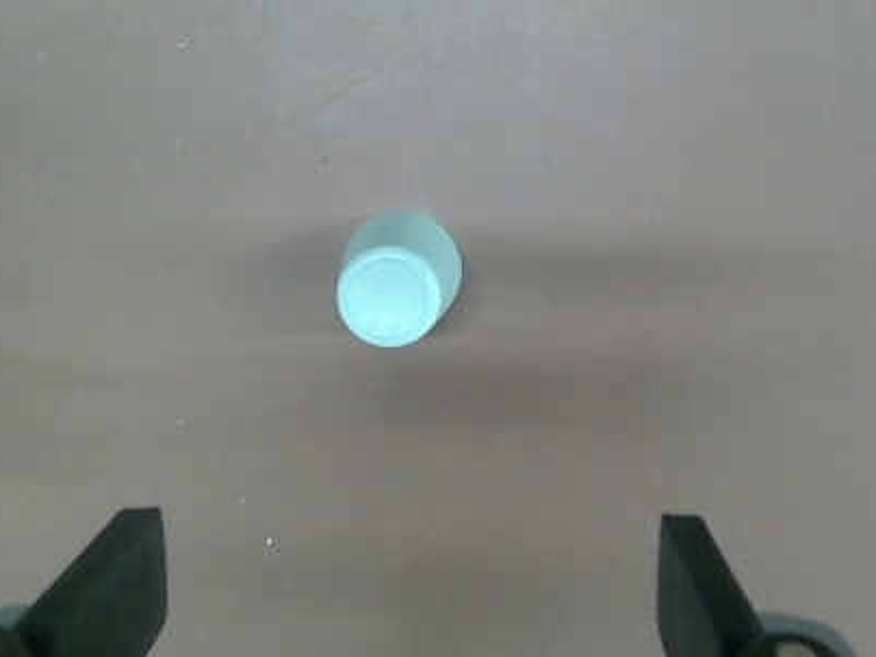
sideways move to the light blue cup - 1.1 in to the left.
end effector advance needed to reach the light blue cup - 11.2 in.
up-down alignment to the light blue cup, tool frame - 0.2 in up.
